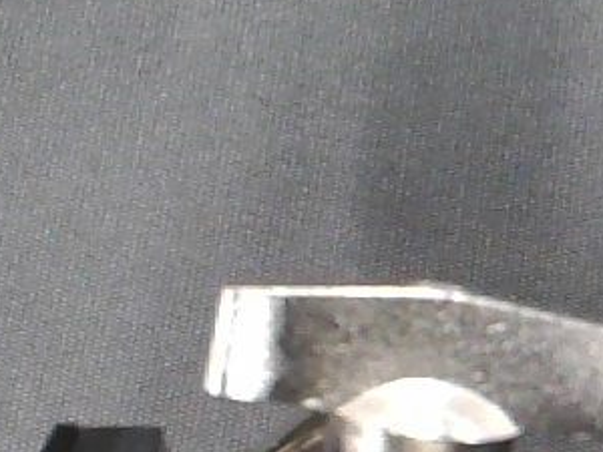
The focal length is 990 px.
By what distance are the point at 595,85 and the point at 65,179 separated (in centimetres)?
17.1

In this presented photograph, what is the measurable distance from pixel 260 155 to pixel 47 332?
3.30 inches

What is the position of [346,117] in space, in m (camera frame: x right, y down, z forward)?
(0.014, -0.035, 0.317)

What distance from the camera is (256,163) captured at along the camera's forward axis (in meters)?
0.315

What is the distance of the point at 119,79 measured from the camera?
324 millimetres

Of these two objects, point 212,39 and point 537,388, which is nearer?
point 537,388

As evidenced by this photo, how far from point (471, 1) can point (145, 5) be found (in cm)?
10.6

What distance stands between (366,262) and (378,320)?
8.19 inches

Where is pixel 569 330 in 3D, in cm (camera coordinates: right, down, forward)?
(2.8, 1.1, 10.1)

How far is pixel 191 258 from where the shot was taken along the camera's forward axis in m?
0.310

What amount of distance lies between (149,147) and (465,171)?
100 millimetres

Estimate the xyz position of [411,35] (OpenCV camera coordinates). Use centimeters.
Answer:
(3.6, -6.2, 32.1)

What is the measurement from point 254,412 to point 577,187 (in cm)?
12.2

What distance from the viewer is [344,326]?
100mm

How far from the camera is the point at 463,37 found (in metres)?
0.320

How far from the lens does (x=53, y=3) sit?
331 millimetres

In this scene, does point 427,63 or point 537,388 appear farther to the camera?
point 427,63

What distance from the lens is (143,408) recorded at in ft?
0.988

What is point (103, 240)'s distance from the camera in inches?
12.33

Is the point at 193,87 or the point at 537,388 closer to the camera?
the point at 537,388

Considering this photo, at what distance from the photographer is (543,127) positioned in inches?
12.28
